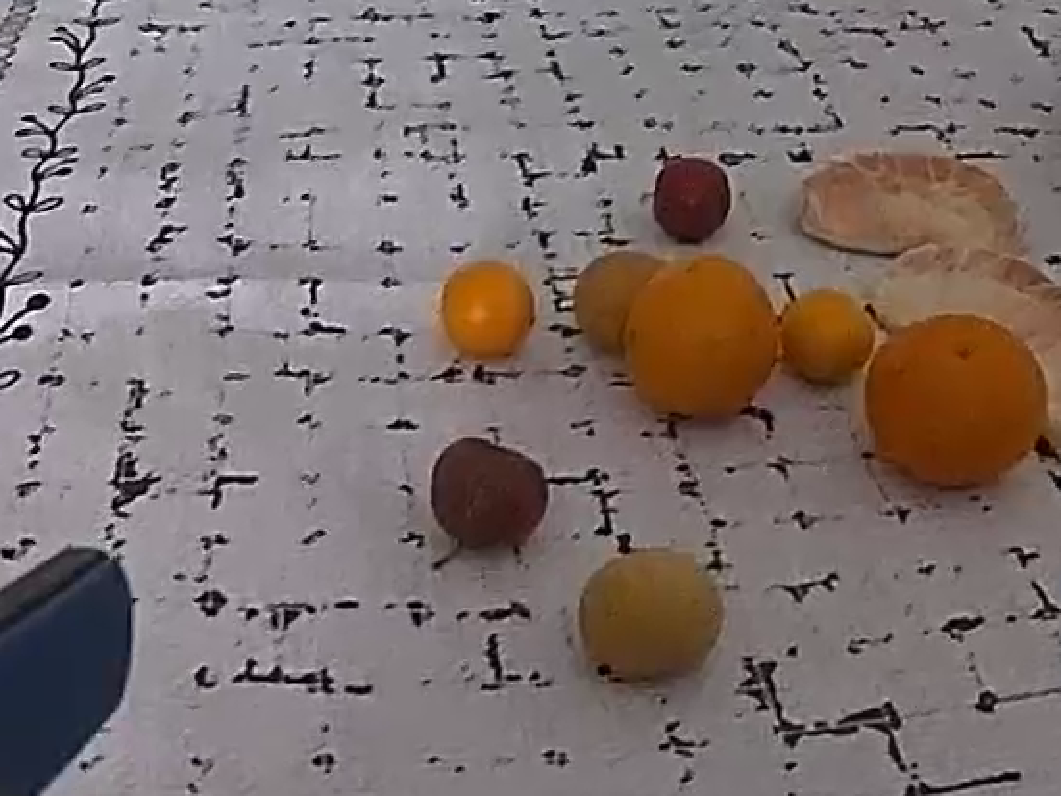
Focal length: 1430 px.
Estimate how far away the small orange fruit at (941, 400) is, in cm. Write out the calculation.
Physical size: about 4.4 cm
Endpoints: (863, 400), (1046, 400)
Size in the image = 1046 - 863 = 183 px
Distance from the camera = focal length * physical size / size in the image = 1430 * 4.4 / 183 = 34.4 cm
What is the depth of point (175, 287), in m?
0.380
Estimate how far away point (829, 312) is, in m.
0.366
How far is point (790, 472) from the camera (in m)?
0.339
